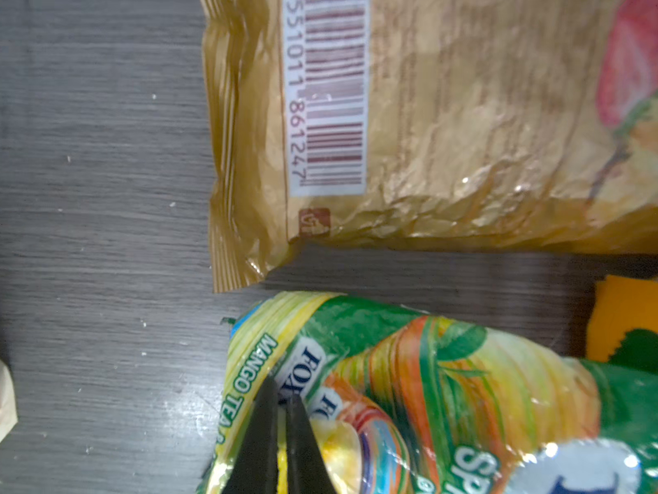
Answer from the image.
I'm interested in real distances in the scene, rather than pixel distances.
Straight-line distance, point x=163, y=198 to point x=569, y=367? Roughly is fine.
16 centimeters
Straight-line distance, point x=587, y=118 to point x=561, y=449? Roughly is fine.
8 centimeters
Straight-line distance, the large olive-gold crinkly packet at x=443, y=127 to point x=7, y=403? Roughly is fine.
22 centimeters
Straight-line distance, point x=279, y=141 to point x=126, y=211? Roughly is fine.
9 centimeters
